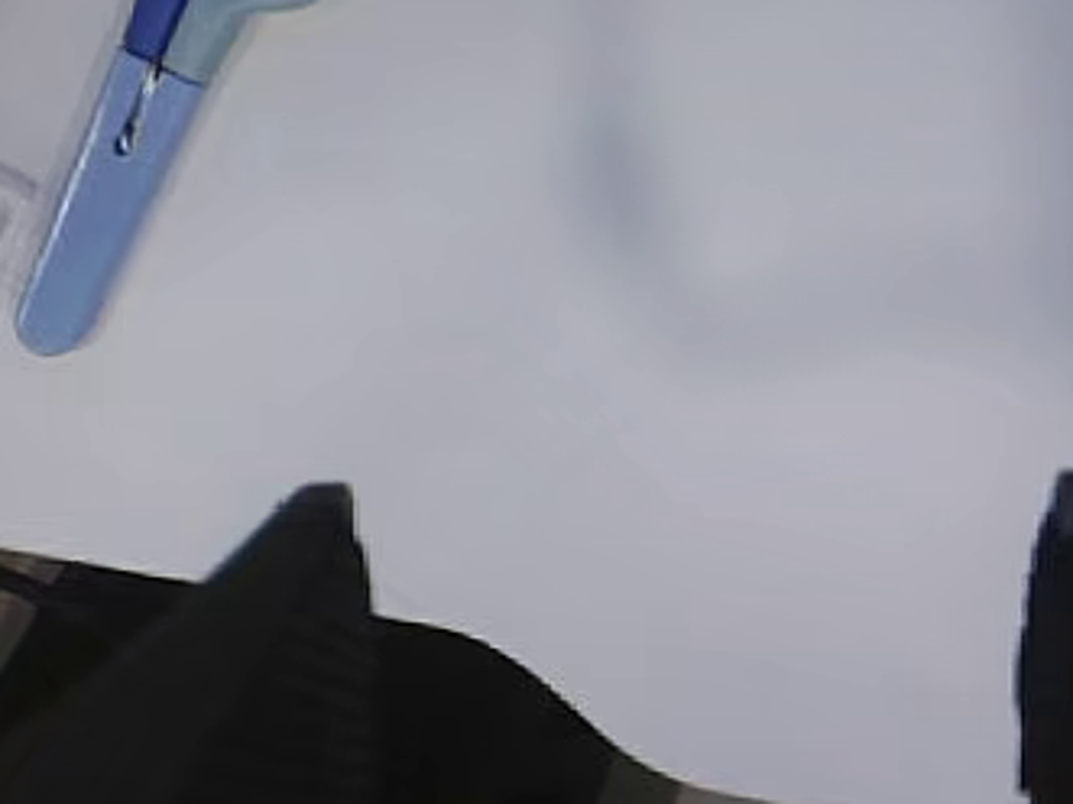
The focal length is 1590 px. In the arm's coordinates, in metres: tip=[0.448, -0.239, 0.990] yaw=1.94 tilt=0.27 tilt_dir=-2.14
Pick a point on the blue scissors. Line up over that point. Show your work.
Blue scissors: pixel (160, 56)
Where the gripper would land: (830, 110)
Gap right in the picture ~ -0.135 m
Gap up in the picture ~ 0.009 m
Picture right, in the arm's axes = (cos(yaw), sin(yaw)) = (cos(1.94), sin(1.94)) = (-0.361, 0.933)
Picture up, in the arm's axes = (-sin(yaw), cos(yaw)) = (-0.933, -0.361)
Move = gap right * picture right + gap up * picture up = -0.135 * (-0.361, 0.933) + 0.009 * (-0.933, -0.361) = (0.040, -0.129) m
Goal = tip + move = (0.448, -0.239) + (0.040, -0.129) = (0.488, -0.368) m
Distance to move = sqrt(0.040**2 + (-0.129)**2) = 0.135 m
Lined up before moving (within 0.02 m)? 0.135 >= 0.02, so no
